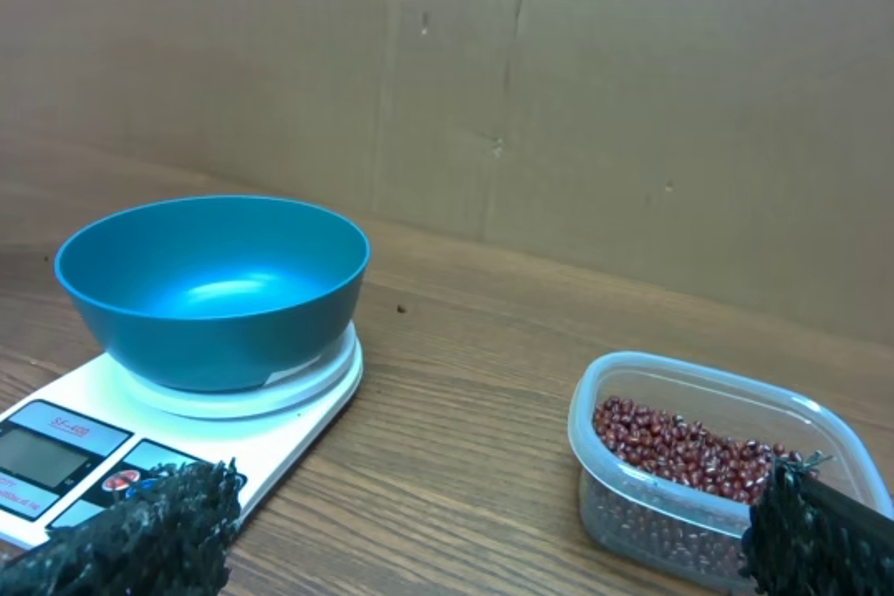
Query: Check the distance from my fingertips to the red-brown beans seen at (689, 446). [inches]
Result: around 9.9 inches
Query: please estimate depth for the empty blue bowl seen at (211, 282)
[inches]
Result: around 15.2 inches
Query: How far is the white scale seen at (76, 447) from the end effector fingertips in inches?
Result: around 11.5 inches
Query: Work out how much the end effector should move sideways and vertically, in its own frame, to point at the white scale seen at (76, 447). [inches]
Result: 8.8 inches left; 4.6 inches down
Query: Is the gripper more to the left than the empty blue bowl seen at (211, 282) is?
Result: no
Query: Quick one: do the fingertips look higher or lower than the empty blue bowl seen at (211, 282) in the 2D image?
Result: lower
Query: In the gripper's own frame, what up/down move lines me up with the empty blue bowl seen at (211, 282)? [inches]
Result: 3.2 inches down
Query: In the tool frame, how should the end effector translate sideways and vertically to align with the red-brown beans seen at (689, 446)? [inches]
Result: 4.3 inches right; 5.5 inches down
